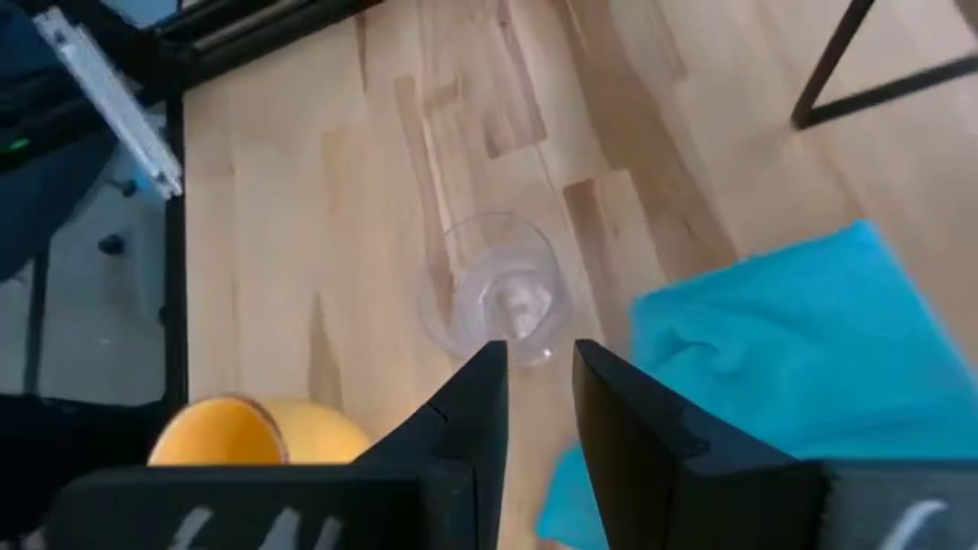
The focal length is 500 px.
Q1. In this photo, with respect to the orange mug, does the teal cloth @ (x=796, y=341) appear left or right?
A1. right

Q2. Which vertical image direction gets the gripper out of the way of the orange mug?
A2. up

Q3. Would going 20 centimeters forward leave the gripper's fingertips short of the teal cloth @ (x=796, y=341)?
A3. no

